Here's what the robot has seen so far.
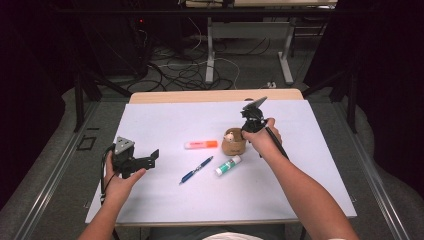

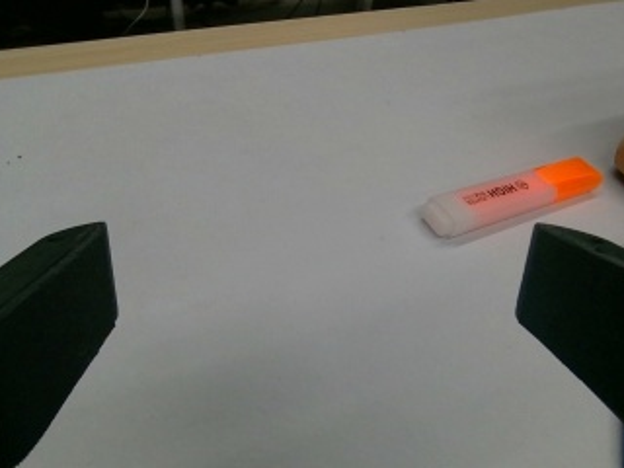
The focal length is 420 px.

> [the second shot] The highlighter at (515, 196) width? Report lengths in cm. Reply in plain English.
Around 2.4 centimeters across.
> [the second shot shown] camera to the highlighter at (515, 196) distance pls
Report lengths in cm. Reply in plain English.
23.9 centimeters, roughly.
